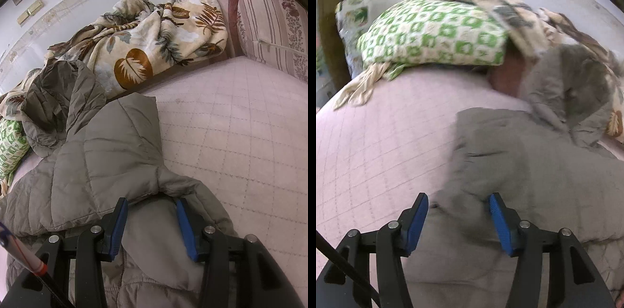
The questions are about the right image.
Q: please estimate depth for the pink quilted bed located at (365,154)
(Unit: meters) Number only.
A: 0.212
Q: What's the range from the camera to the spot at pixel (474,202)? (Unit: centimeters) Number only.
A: 14.1
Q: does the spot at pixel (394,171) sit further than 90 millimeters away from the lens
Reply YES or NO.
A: YES
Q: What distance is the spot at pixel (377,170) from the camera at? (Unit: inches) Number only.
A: 7.8
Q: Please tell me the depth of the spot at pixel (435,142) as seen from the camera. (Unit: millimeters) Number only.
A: 248
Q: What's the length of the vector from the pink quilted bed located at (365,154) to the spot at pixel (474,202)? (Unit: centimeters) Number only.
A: 20.9
